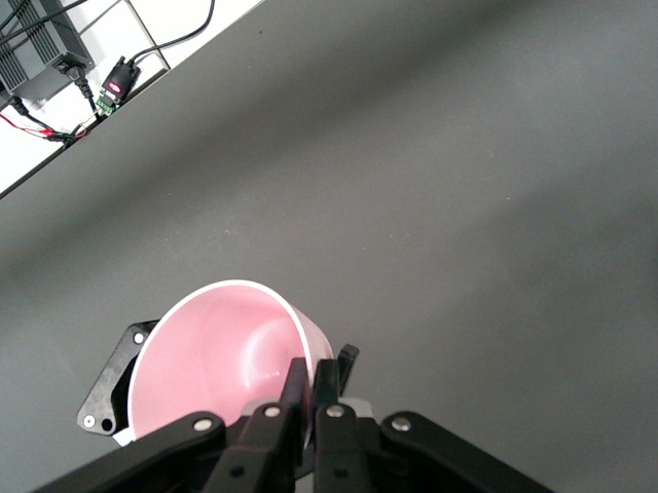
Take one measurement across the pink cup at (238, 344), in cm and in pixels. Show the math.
Actual size ≈ 7.8 cm
Edge pixels: (128, 398), (302, 314)
Apparent size = √((302 - 128)² + (398 - 314)²) = 193 px
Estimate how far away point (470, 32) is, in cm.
51.4
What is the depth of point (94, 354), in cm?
68.0
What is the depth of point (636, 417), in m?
0.555
